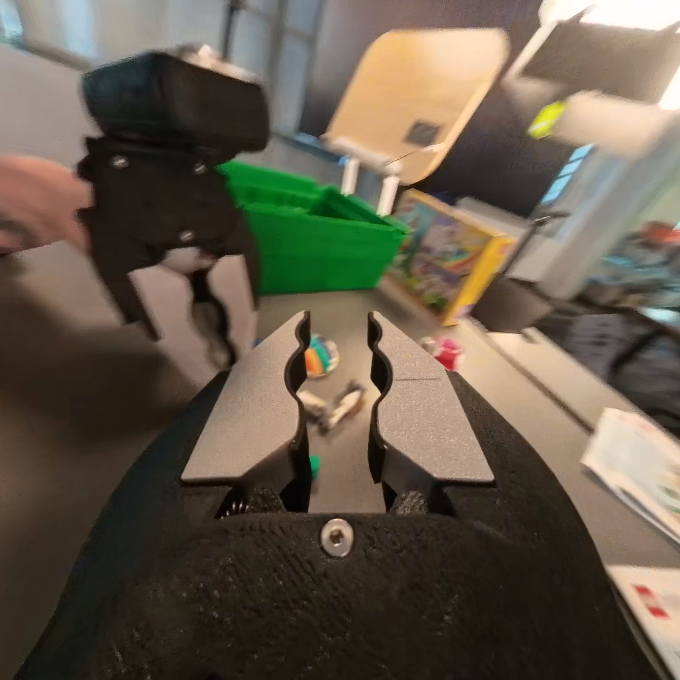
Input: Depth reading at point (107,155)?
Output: 14.0 centimeters
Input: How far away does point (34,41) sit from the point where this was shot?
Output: 181.5 centimeters
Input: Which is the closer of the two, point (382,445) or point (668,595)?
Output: point (382,445)
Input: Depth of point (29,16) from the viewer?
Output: 175.8 centimeters
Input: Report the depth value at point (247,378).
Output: 9.2 centimeters
